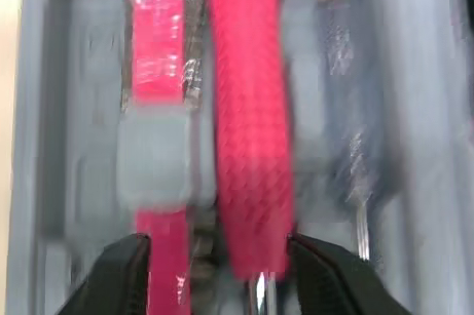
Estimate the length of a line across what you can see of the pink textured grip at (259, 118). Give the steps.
Actual size: about 2.0 cm
Opposite edges: (218, 120), (287, 117)
Size in the image = sqrt((287 - 218)^2 + (120 - 117)^2) = 69 px
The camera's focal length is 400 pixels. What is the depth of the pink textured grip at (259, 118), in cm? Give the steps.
Depth = focal length * actual size / size in the image = 400 * 2.0 / 69 = 11.6 cm
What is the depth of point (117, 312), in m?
0.064
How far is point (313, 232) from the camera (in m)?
0.115
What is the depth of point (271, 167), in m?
0.114
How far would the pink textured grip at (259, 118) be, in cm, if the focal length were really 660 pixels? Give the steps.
Depth = focal length * actual size / size in the image = 660 * 2.0 / 69 = 19.1 cm
